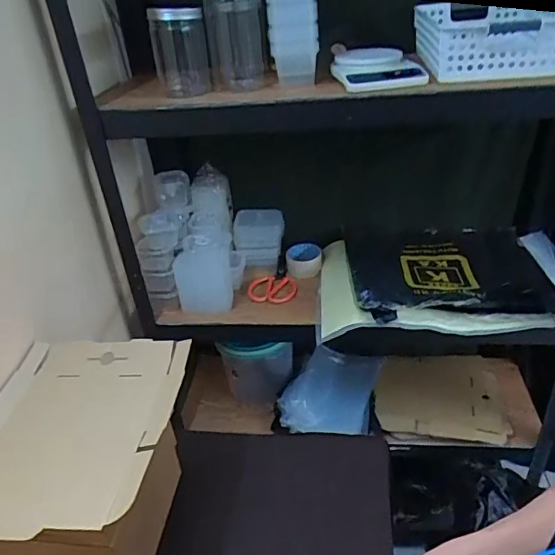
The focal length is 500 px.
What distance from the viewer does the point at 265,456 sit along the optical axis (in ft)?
2.896

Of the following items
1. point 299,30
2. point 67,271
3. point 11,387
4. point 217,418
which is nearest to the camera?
point 11,387

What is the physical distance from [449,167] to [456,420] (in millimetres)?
590

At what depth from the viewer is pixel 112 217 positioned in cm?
103.6

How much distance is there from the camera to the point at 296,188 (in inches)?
42.09

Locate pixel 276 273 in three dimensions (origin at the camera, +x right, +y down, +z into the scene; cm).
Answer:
(-0.2, -1.0, 119.0)

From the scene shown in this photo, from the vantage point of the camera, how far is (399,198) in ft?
3.834

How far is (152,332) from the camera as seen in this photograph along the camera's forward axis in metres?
1.116

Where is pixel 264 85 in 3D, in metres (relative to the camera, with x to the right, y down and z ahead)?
(-0.023, -0.339, 0.893)

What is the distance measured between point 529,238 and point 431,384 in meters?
0.430

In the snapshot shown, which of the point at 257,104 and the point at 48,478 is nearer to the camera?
the point at 48,478

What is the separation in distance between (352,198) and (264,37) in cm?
39.5

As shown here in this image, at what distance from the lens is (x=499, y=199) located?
3.836ft

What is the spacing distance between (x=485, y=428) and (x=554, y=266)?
40.2 centimetres

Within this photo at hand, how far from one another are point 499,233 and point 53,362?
3.235ft

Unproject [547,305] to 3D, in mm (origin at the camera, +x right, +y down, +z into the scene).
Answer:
(504, 52, 941)

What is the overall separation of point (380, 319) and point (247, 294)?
12.54 inches

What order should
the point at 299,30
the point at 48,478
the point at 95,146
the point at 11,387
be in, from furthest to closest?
the point at 95,146 → the point at 299,30 → the point at 11,387 → the point at 48,478

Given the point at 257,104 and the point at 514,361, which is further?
the point at 514,361

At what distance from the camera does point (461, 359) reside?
1.398 m

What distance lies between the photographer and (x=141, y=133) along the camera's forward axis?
33.54 inches

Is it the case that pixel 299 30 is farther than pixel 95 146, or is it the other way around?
pixel 95 146

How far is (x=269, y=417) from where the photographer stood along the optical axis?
1.319m
